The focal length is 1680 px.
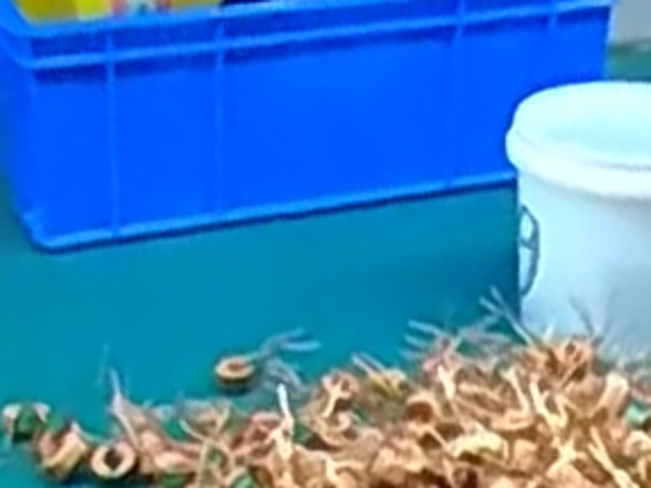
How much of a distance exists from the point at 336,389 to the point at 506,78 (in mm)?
331

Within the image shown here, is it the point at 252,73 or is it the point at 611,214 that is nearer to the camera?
the point at 611,214

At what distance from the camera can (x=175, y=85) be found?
39.58 inches

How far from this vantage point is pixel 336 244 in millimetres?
1089

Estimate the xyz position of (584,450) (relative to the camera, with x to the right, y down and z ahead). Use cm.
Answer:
(10.4, 8.3, 67.4)

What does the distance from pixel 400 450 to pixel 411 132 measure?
439 millimetres

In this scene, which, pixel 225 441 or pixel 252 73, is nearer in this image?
pixel 225 441

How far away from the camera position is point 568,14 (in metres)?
1.082

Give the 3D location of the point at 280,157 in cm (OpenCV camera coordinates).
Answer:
(-2.9, -5.5, 107.2)

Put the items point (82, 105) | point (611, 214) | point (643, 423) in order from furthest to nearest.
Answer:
point (82, 105) → point (611, 214) → point (643, 423)

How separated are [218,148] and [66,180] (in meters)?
0.096

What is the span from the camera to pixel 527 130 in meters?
0.877

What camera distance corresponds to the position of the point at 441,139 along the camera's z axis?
3.625 feet

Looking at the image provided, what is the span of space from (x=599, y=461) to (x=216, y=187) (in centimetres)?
45.0

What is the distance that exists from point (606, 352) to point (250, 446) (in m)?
0.199

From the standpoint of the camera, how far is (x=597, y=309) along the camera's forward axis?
2.806 feet

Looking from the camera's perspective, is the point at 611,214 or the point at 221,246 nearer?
the point at 611,214

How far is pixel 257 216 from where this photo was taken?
1.074 meters

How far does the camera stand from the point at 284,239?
1080 mm

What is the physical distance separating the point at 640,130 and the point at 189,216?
31.7cm

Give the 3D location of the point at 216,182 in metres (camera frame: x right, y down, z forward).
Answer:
(-0.068, -0.038, 1.060)

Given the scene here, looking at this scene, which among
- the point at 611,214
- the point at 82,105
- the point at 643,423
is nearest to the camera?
the point at 643,423

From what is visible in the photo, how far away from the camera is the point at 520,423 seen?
0.721 metres
